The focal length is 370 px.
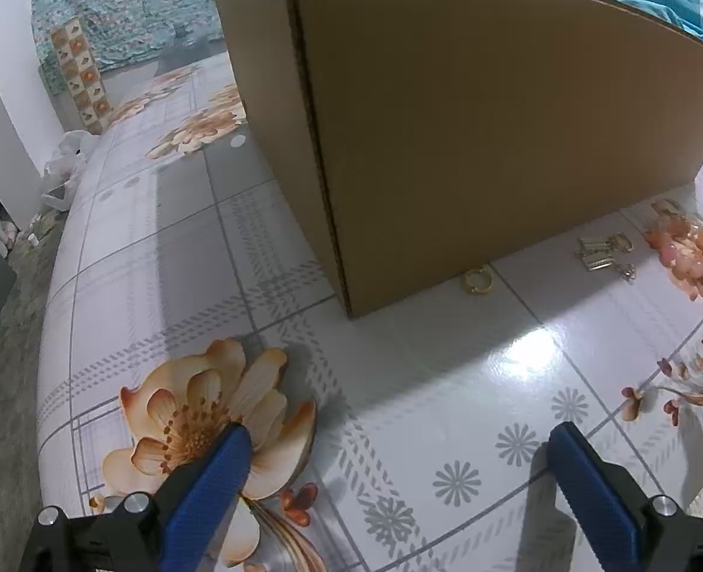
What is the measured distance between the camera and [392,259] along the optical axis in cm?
12.1

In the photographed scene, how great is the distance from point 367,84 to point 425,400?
9.7cm

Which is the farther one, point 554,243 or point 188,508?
point 554,243

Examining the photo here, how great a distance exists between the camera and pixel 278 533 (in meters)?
0.093

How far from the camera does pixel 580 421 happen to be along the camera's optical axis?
103 millimetres

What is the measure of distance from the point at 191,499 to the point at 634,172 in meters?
0.232

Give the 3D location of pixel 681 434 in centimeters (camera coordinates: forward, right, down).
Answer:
(8.9, 12.8, 5.4)

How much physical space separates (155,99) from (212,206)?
13.12 inches

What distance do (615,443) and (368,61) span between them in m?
0.139

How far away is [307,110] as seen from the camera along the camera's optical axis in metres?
0.074

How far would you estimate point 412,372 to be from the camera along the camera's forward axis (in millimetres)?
124

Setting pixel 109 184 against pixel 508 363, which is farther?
pixel 109 184

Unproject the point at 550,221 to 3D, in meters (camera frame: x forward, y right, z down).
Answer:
(0.147, 0.089, -0.032)

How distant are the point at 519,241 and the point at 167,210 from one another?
0.649 ft

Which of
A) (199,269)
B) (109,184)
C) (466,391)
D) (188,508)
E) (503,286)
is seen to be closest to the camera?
(188,508)

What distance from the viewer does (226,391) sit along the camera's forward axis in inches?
4.94

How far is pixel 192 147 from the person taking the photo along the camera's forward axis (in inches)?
10.07

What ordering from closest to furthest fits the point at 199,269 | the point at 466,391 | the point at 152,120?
the point at 466,391 → the point at 199,269 → the point at 152,120

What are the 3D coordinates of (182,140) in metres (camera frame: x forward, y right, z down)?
(0.270, -0.146, -0.126)

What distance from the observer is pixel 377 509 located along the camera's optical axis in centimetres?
9.6

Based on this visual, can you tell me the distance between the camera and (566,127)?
0.106 metres

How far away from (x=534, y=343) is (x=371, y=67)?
4.34 inches

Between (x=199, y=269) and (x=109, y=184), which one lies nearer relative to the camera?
(x=199, y=269)
